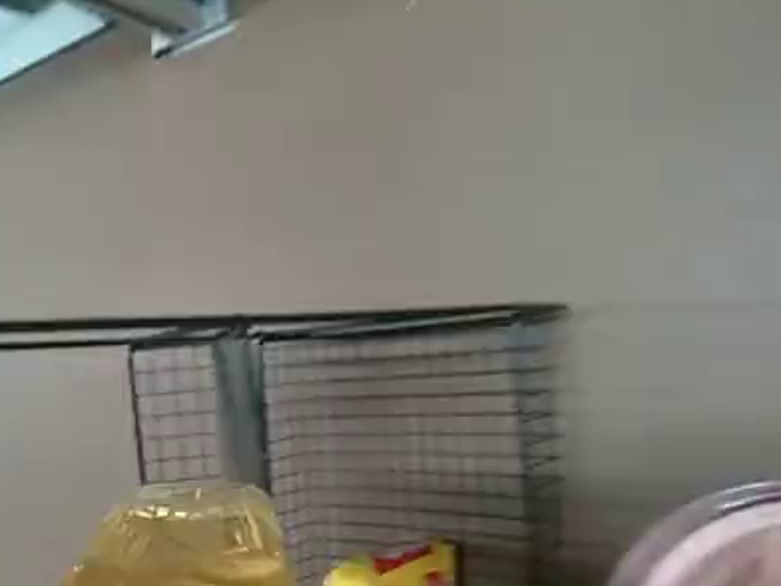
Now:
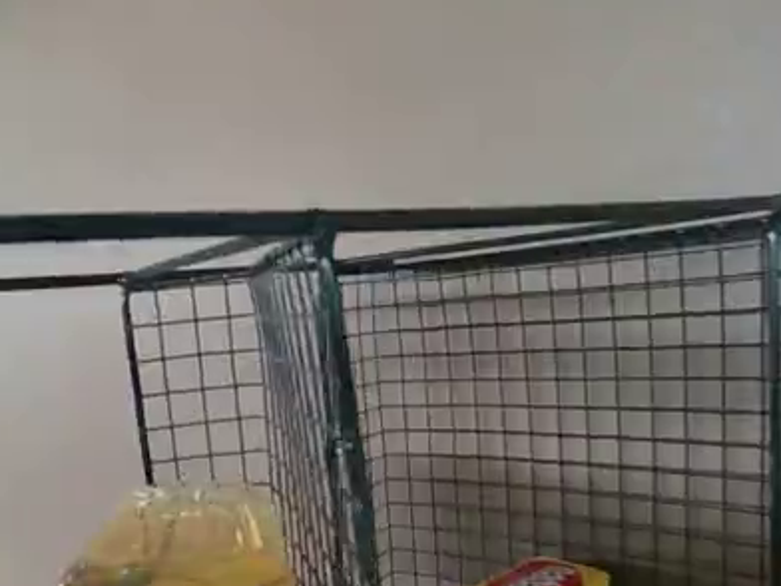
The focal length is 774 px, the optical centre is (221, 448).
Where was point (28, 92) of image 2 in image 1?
[41, 195]
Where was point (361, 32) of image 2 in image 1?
[289, 176]
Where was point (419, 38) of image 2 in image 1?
[327, 184]
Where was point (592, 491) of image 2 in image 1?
[443, 491]
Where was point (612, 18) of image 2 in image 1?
[443, 184]
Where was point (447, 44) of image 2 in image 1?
[345, 189]
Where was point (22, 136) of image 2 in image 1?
[34, 227]
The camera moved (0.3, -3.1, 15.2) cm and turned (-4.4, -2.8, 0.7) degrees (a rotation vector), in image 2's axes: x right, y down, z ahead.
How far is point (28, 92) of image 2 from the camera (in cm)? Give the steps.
In image 1: (41, 195)
Lens distortion: small
Corrected for the turn = (41, 195) rotated by (4.4, 2.8, -0.7) degrees = (72, 132)
Disparity in x = 72 - 28 = 44 px
Pixels from centre = 72 - 221 = -149 px
Depth = (focal length · move right - pixels from centre · move ahead) / disparity = (774 · 0.3 - (-149) · 15.2) / 44 = (232.2 - (-2264.8)) / 44 = 2497 / 44 = 56.8 cm
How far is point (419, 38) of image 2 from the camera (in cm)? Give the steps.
In image 1: (327, 184)
Lens distortion: small
Corrected for the turn = (327, 184) rotated by (4.4, 2.8, -0.7) degrees = (366, 112)
Disparity in y = 112 - 38 = 74 px
Pixels from centre = 112 - 448 = -336 px
Depth = (focal length · move down - pixels from centre · move ahead) / disparity = (774 · (-3.1) - (-336) · 15.2) / 74 = (-2399.4 - (-5107.2)) / 74 = 2707.8 / 74 = 36.6 cm
